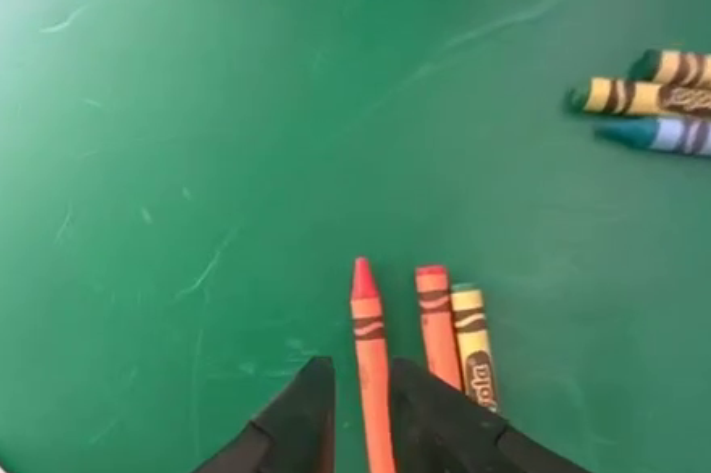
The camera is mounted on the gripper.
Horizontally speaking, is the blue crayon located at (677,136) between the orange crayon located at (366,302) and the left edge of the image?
no
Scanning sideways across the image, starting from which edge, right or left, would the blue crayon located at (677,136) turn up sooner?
right
